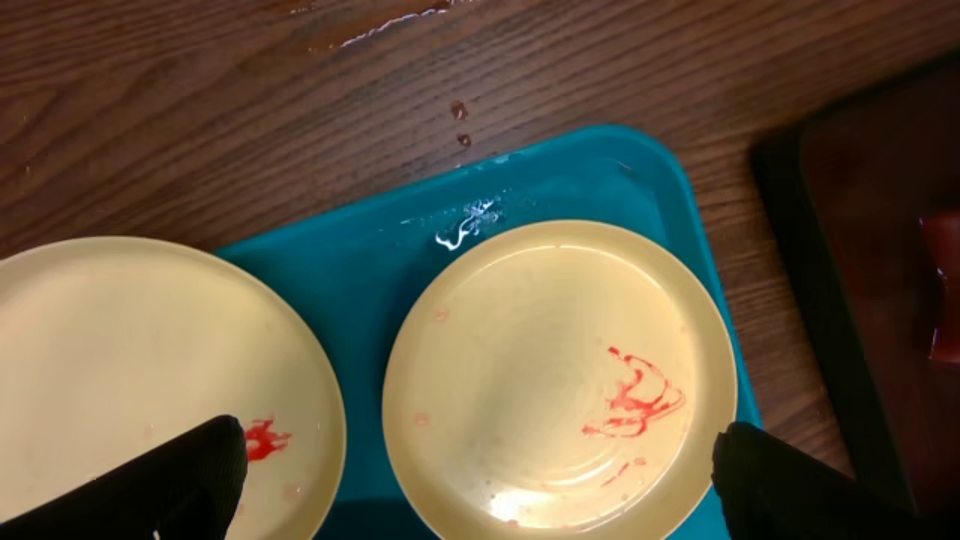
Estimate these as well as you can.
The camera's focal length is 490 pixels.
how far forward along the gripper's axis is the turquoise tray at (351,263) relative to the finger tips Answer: 16 cm
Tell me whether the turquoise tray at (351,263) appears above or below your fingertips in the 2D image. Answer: Above
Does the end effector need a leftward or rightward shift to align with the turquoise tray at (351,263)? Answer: Left
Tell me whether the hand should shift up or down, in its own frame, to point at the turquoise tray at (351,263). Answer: Down
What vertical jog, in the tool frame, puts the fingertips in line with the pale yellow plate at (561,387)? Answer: Down by 10 cm
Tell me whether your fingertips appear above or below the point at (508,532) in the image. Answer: Above
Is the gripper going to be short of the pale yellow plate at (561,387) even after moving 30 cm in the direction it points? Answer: No
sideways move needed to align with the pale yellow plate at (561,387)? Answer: Right by 4 cm
